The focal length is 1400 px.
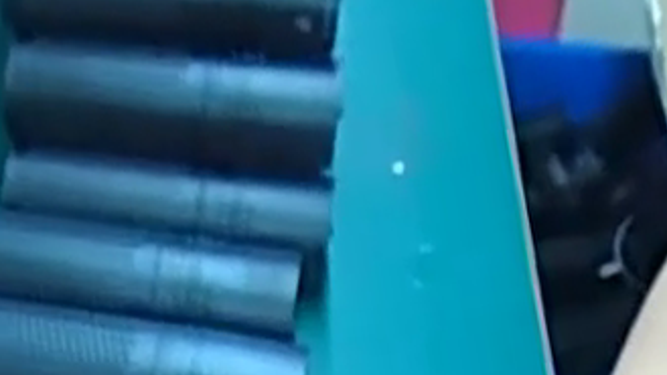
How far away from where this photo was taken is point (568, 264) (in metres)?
1.455

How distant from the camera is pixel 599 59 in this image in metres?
1.546

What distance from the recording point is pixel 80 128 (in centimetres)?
68.6

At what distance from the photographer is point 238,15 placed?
0.662 meters

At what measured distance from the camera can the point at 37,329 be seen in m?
0.607

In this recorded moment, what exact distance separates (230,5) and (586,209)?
86.9 centimetres

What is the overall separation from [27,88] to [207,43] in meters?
0.091

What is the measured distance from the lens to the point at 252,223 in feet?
2.220

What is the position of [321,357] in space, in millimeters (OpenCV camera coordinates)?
(-6, 86, 710)

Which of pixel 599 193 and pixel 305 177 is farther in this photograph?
pixel 599 193

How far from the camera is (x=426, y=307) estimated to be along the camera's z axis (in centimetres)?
75.2

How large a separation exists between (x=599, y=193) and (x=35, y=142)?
0.899 m

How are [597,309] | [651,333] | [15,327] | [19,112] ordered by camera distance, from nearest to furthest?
[651,333] < [15,327] < [19,112] < [597,309]

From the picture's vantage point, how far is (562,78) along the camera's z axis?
1.510 metres

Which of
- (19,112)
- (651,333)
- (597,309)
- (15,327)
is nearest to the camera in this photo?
(651,333)

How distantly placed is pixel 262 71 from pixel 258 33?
0.019 m

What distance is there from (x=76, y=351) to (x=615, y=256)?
0.969 meters

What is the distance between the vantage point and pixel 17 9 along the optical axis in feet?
2.190

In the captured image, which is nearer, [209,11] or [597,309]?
[209,11]

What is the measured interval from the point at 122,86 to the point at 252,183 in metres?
0.079

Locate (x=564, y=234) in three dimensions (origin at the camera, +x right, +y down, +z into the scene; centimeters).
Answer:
(23.6, 4.8, 145.7)

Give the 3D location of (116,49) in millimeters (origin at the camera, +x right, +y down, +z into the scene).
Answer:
(-104, -66, 669)

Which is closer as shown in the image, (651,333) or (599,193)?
(651,333)
